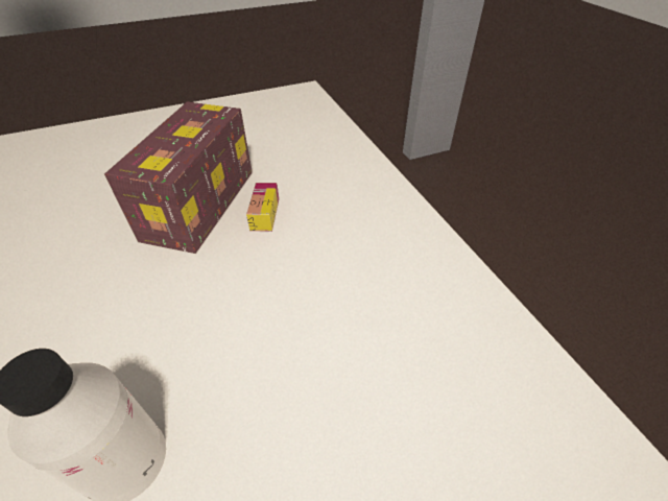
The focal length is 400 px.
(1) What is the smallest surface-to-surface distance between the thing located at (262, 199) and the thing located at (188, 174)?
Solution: 0.029 m.
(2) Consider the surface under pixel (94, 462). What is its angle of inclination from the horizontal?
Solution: 90 deg.
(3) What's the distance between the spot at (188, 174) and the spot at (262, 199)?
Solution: 0.090 m.
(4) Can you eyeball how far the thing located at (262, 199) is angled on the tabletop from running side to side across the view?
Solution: 88 deg.
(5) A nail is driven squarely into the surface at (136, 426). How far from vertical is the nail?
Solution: 90 deg.
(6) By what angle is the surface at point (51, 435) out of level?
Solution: 59 deg.
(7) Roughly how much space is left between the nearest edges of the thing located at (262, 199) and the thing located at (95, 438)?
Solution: 0.218 m.
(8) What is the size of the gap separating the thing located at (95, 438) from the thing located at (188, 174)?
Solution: 0.176 m.
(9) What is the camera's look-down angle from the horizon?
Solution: 46 deg.
